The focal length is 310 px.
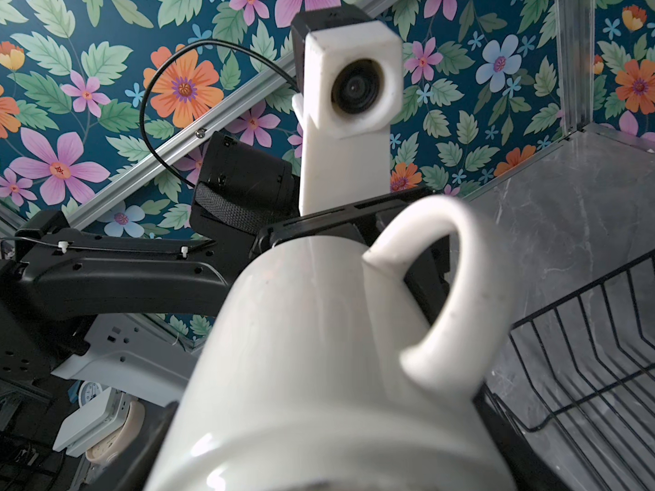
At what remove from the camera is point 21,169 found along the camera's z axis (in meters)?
0.532

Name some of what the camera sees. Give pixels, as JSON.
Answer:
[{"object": "handle", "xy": [481, 298]}]

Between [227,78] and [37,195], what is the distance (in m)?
0.417

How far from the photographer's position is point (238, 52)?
0.491 m

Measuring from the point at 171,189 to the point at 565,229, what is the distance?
693 millimetres

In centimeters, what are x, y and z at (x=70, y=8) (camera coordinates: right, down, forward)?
(-37.3, -31.8, 43.0)

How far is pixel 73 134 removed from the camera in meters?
0.515

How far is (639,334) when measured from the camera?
0.373 m

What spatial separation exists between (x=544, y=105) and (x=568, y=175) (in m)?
0.153

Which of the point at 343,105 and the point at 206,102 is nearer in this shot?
the point at 343,105

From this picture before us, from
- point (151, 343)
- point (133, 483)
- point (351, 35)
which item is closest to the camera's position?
point (133, 483)

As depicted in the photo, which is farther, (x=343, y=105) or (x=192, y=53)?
(x=192, y=53)

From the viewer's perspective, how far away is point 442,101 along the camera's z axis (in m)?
0.585

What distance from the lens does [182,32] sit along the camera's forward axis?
0.465 m

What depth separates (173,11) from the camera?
0.450m

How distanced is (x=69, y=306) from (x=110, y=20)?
16.69 inches

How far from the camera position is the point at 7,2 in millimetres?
417

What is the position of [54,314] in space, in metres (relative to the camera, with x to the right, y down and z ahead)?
(-0.227, 0.053, 0.249)
